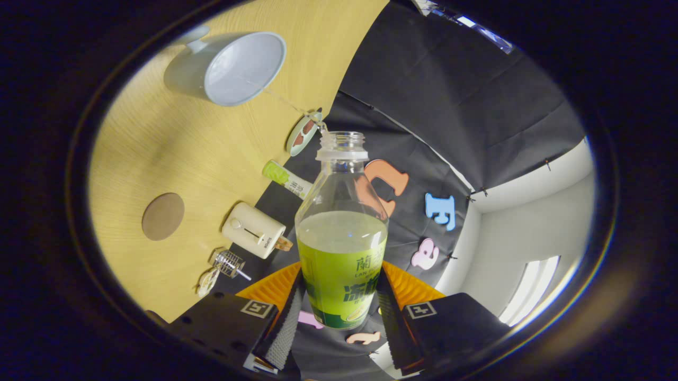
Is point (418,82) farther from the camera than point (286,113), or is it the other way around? Point (418,82)
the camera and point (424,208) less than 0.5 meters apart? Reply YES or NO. NO
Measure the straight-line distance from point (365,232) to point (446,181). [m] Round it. 1.21 meters
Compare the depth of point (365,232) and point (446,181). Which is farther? Point (446,181)
